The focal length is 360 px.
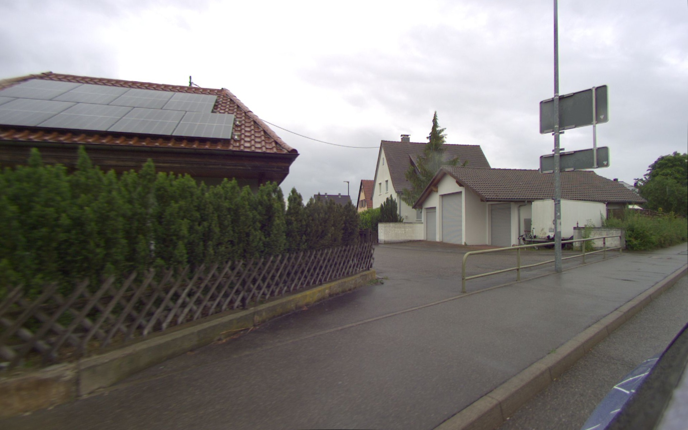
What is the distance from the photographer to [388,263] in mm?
12651

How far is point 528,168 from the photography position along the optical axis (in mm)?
25043

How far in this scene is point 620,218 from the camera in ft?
56.0

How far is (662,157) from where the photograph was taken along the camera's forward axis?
55.8 meters

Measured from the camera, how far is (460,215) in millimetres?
23369

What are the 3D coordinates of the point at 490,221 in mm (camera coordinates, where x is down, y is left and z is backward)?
(676, -9433, -22277)

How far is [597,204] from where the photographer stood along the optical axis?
58.0ft

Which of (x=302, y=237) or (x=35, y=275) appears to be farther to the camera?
(x=302, y=237)

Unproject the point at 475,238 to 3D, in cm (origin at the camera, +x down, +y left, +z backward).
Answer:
(164, -846, -2216)

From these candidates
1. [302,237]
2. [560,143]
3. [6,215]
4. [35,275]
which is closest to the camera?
[6,215]

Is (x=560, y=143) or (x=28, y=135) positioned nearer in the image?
(x=28, y=135)

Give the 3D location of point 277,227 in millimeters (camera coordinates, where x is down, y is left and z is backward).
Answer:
(235, 897, -5172)

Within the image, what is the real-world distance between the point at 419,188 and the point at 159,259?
29497 millimetres

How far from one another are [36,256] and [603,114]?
1114 centimetres

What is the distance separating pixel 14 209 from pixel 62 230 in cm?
34

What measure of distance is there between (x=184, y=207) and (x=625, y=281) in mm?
8868

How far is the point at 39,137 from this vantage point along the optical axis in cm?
587

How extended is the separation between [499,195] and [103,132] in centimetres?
1790

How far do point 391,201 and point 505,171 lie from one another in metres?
9.06

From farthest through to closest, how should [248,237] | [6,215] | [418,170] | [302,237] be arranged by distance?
[418,170]
[302,237]
[248,237]
[6,215]

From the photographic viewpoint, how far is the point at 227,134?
22.4 feet

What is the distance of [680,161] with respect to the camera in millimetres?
53595

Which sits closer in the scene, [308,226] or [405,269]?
[308,226]
